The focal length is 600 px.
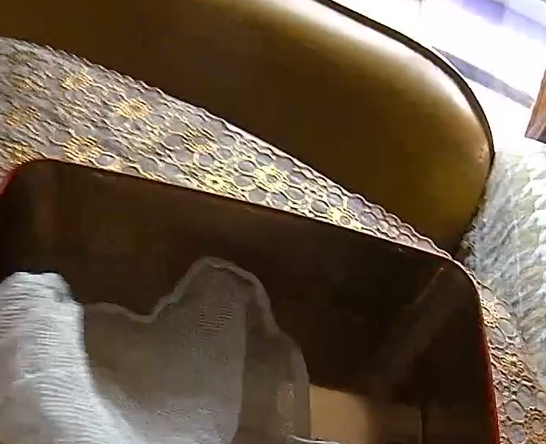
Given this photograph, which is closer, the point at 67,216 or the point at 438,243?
the point at 67,216

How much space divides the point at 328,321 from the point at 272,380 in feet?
0.140

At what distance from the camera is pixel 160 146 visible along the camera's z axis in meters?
0.323

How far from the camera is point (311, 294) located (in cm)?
23.5

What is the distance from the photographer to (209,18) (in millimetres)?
572

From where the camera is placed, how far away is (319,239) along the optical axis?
220 millimetres

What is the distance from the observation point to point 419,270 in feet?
0.742

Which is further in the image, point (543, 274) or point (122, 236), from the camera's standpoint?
point (543, 274)

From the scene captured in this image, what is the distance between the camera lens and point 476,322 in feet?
0.689

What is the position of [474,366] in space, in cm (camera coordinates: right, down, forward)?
(7.4, 4.8, 20.2)

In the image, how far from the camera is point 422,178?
0.610m

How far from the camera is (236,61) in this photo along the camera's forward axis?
0.586 m

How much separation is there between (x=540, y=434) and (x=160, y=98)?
0.282 meters

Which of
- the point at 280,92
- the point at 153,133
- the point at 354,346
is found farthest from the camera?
the point at 280,92

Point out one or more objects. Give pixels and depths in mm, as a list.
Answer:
- tan chair (189,44): 587 mm
- white gauze cloth (140,389): 194 mm

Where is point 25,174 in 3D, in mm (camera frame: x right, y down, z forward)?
(-86, -19, 200)

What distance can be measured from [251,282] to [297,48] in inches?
15.99

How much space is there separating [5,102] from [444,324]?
10.43 inches
